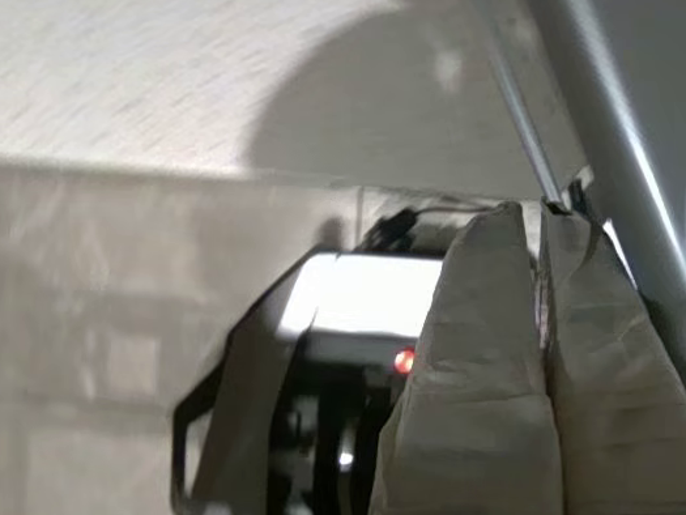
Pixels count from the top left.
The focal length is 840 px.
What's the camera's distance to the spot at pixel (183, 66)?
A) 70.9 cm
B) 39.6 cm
B) 39.6 cm
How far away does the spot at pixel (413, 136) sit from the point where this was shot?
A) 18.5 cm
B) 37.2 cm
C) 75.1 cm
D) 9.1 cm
B) 37.2 cm
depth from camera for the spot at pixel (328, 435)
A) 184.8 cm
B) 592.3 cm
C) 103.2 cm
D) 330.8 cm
C) 103.2 cm
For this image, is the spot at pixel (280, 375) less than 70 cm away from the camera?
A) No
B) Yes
A) No
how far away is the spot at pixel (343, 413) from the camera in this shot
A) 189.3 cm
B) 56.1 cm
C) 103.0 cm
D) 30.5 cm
C) 103.0 cm
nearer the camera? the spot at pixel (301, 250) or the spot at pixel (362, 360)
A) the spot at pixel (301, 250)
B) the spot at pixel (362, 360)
B) the spot at pixel (362, 360)
